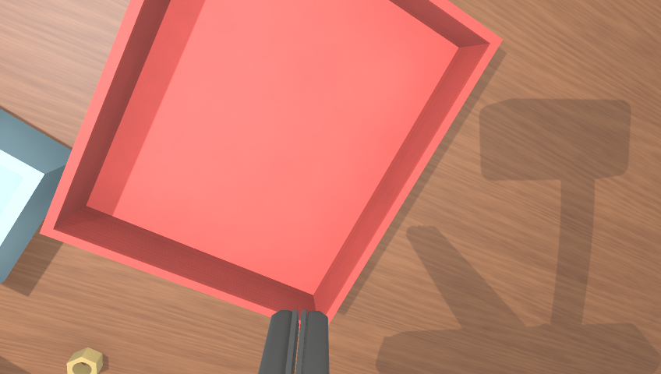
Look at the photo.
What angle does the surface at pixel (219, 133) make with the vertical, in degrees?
90°

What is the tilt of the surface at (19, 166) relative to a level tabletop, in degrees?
1°

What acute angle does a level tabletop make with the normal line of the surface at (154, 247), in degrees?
0°

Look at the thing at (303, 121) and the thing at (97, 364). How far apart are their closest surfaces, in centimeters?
10 cm

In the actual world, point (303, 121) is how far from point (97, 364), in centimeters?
23 cm

